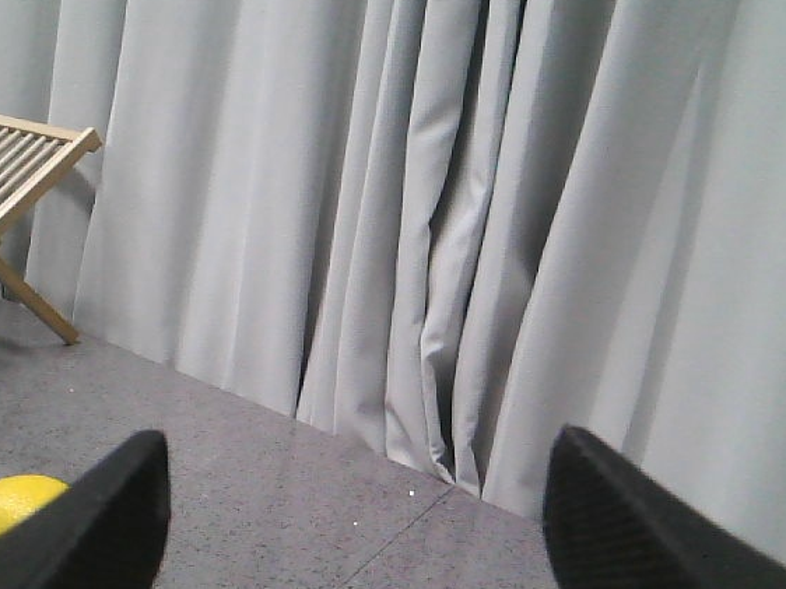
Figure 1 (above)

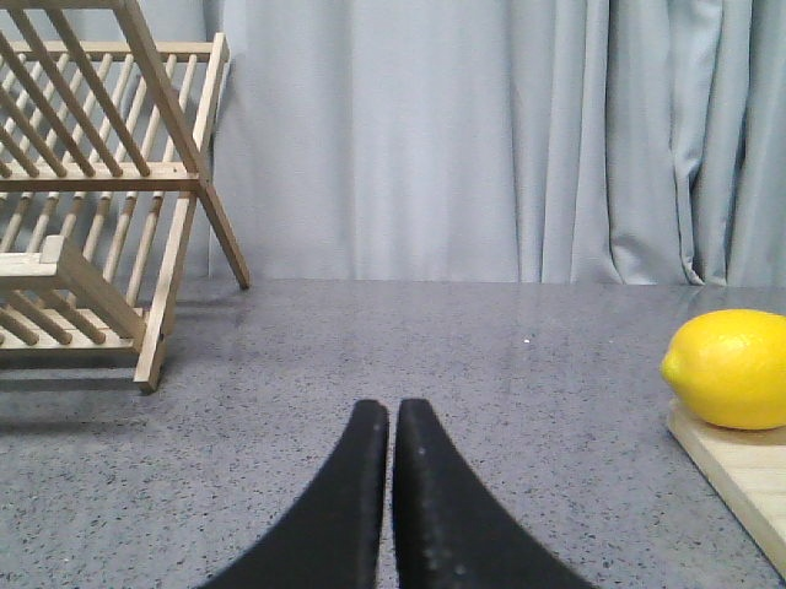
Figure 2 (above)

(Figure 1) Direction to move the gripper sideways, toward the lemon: left.
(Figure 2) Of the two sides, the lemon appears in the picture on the right.
